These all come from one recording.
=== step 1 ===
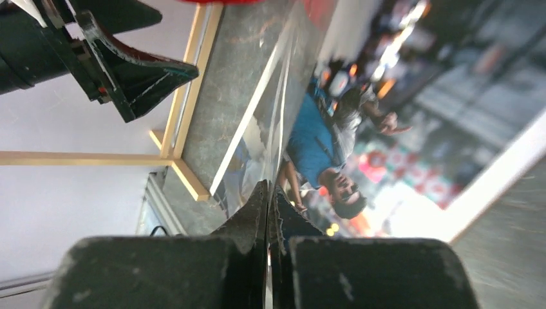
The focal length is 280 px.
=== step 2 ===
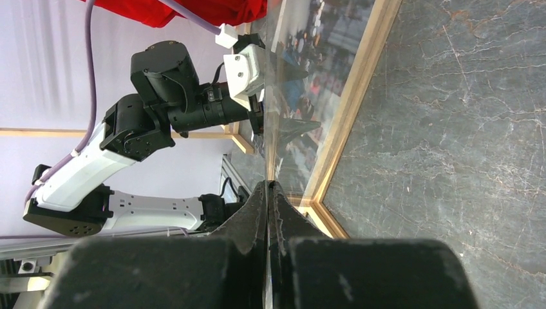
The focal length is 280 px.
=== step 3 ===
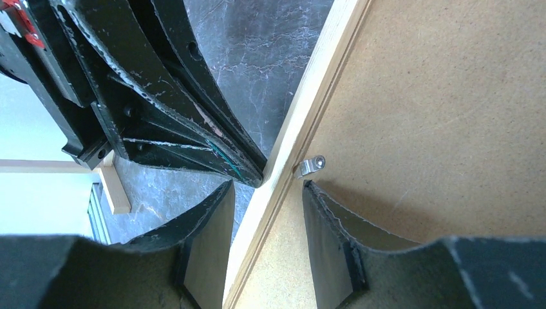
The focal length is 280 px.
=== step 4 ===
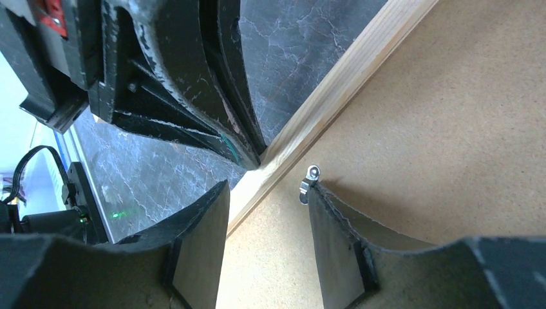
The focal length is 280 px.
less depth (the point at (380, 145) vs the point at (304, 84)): The point at (380, 145)
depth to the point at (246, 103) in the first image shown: 43.0 centimeters
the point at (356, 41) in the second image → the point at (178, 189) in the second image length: 78.8 centimeters
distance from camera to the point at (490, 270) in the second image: 23.6 centimeters
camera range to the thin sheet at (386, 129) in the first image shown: 26.7 centimeters
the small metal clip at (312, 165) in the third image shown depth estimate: 15.4 centimeters
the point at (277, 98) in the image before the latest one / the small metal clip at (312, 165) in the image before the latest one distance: 6.4 centimeters
